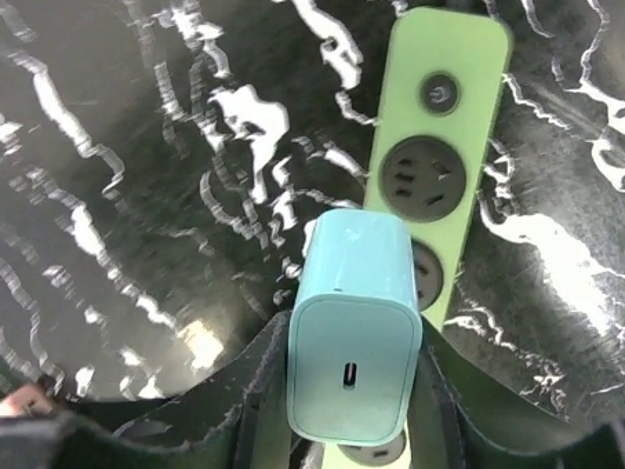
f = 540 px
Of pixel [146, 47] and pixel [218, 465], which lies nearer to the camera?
pixel [218, 465]
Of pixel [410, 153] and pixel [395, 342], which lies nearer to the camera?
pixel [395, 342]
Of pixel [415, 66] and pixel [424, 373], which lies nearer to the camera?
pixel [424, 373]
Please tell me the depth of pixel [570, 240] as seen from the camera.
9.5 inches
